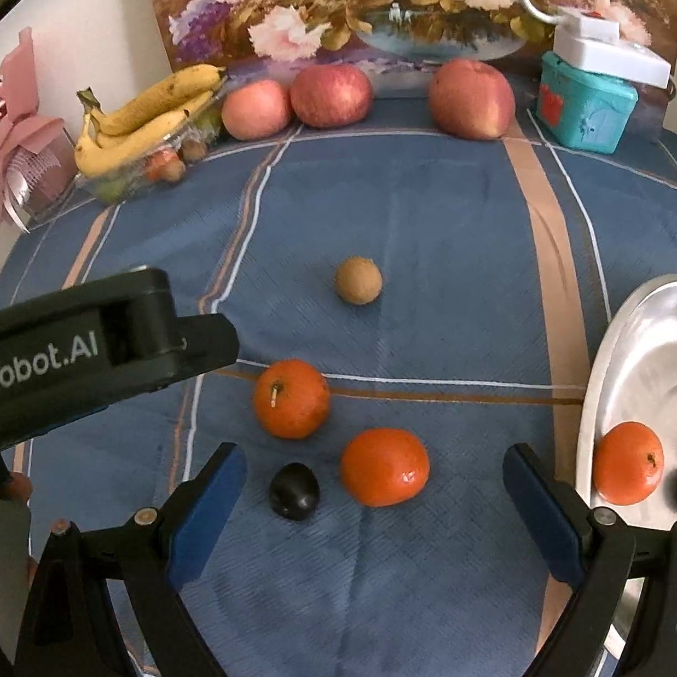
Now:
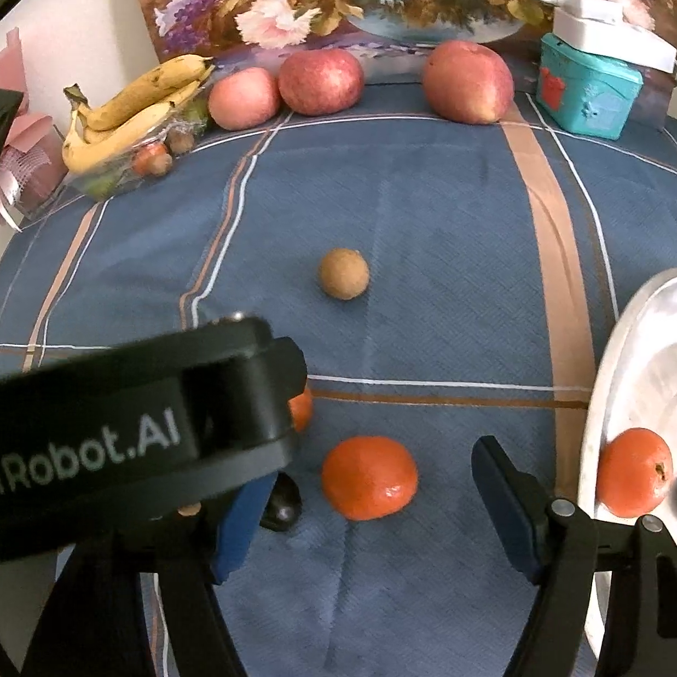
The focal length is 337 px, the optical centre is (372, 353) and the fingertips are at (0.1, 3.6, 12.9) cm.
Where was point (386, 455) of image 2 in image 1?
[398, 447]
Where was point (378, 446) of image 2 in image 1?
[390, 438]
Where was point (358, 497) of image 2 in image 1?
[371, 486]
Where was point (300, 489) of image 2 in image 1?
[318, 479]
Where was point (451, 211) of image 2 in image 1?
[456, 223]
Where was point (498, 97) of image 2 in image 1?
[500, 114]
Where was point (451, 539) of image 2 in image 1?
[460, 526]
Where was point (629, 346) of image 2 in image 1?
[620, 348]
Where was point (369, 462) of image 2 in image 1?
[382, 453]
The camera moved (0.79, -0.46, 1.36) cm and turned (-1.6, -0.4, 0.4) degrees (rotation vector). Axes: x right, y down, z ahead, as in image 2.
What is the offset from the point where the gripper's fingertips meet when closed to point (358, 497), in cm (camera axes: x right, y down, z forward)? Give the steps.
Same point in image 1: (371, 486)
Lens distortion: too large to triangulate
Depth by eye ~ 11.7 cm
Right of the camera ~ -0.5 cm
Down from the camera ~ 5.4 cm
Offset = (right, down, depth) - fingertips = (-0.5, 5.4, 11.7) - (0.1, 3.6, 12.9) = (-0.6, 1.8, -1.2) cm
Would the fingertips close on that exact spot? maybe
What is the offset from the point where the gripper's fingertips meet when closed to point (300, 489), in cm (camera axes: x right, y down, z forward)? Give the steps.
Same point in image 1: (318, 479)
Lens distortion: too large to triangulate
Depth by eye ~ 14.6 cm
Right of the camera ~ -3.4 cm
Down from the camera ~ 6.3 cm
Offset = (right, down, depth) - fingertips = (-3.4, 6.3, 14.6) - (0.1, 3.6, 12.9) = (-3.5, 2.7, 1.7) cm
Would the fingertips close on that exact spot? no
